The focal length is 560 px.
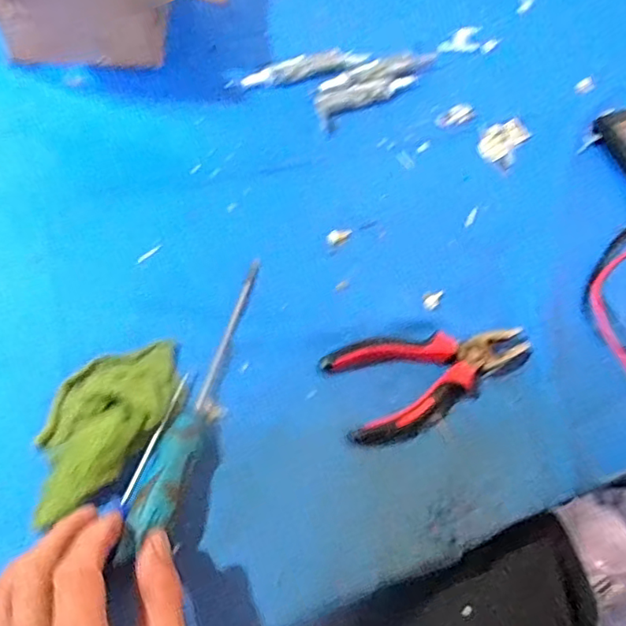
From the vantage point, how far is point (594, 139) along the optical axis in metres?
0.561

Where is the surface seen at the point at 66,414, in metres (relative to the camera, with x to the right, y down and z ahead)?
(-0.174, 0.071, 0.388)

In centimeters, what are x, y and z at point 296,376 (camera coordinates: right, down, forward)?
(-1.2, 4.8, 42.1)

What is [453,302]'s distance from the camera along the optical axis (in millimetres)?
464

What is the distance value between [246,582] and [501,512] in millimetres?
179

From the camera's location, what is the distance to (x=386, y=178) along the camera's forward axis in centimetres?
52.8

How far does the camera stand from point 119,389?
1.265ft

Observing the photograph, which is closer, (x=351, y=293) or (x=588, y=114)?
(x=351, y=293)

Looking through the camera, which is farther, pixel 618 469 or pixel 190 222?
pixel 190 222

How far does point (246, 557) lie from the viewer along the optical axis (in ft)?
1.189

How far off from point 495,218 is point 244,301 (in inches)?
9.64

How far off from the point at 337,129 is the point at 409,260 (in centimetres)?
16.0

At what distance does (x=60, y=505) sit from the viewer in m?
0.351

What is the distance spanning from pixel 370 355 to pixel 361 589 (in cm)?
16.3

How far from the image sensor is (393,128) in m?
0.556

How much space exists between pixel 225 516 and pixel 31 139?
0.393m

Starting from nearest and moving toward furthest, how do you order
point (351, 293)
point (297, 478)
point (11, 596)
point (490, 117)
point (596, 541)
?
1. point (11, 596)
2. point (297, 478)
3. point (351, 293)
4. point (490, 117)
5. point (596, 541)

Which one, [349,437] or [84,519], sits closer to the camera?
[84,519]

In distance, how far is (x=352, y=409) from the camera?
41.2cm

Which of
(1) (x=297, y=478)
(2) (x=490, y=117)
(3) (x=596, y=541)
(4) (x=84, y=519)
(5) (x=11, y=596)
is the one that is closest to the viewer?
(5) (x=11, y=596)

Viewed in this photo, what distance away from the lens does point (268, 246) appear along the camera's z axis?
0.479 metres

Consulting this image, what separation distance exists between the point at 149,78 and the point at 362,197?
255 mm

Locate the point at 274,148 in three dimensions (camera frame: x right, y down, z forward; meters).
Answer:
(-0.037, -0.157, 0.533)
